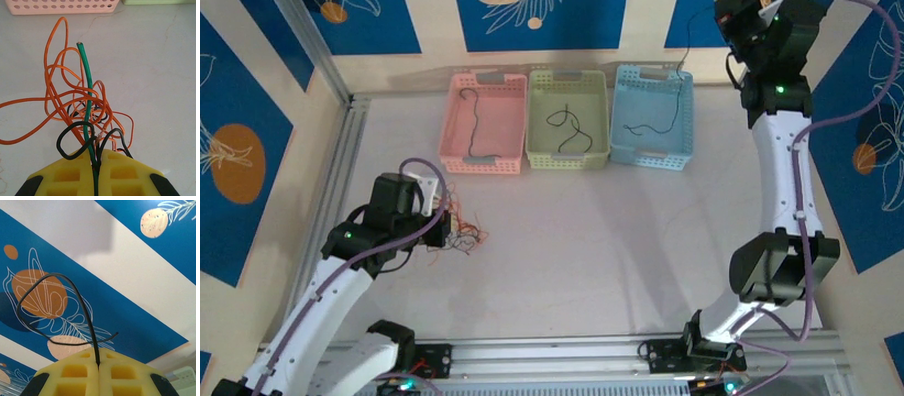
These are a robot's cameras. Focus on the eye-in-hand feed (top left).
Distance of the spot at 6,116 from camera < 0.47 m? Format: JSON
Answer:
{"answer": true}
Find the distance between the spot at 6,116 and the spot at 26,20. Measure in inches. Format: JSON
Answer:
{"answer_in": 6.7}
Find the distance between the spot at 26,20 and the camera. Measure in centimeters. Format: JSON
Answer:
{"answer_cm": 27.9}
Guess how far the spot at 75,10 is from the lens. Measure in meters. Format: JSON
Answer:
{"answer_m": 0.290}
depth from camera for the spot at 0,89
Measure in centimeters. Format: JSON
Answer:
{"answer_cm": 24.8}
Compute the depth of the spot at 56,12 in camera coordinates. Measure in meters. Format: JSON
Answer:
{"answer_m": 0.286}
